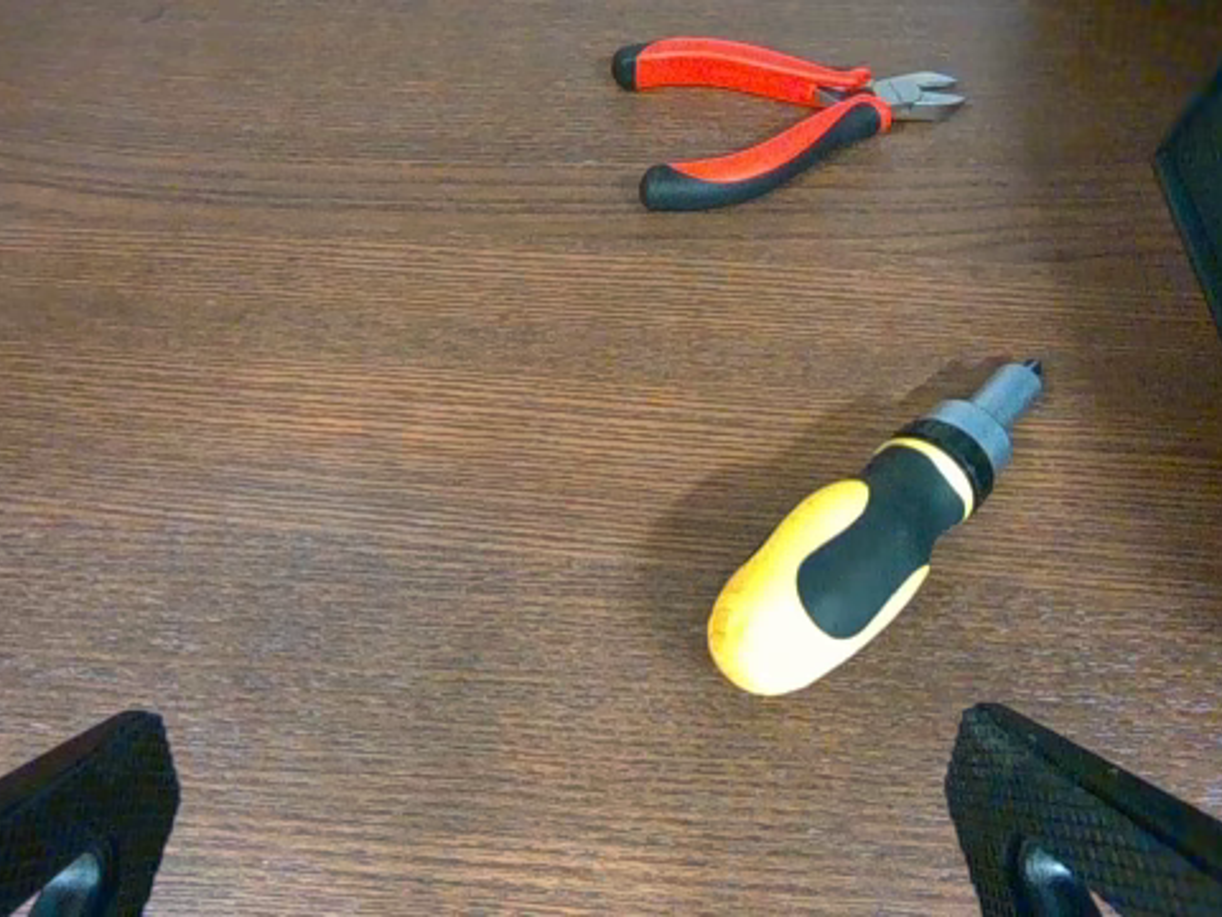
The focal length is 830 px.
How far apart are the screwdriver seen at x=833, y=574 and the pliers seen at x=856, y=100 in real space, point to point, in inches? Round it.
approximately 6 in

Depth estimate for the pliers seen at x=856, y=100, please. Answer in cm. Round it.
approximately 25 cm

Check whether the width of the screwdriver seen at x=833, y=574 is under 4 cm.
yes

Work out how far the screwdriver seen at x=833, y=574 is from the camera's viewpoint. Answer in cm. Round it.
approximately 16 cm

